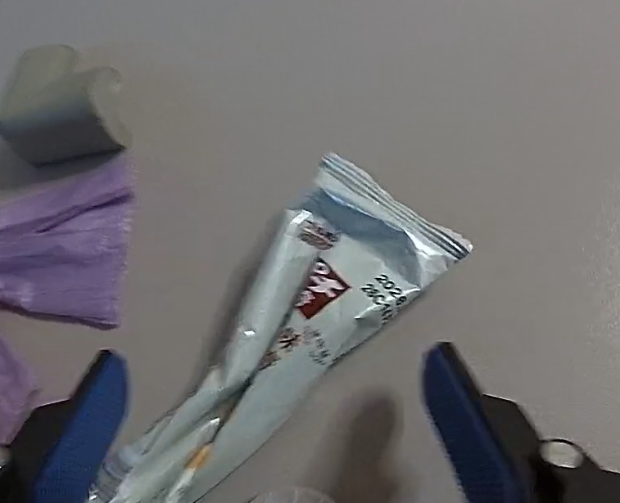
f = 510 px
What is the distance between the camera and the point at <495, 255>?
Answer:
About 14.8 cm.
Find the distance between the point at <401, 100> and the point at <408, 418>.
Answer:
About 11.6 cm.
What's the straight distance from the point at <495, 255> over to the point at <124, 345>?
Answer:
About 12.3 cm.
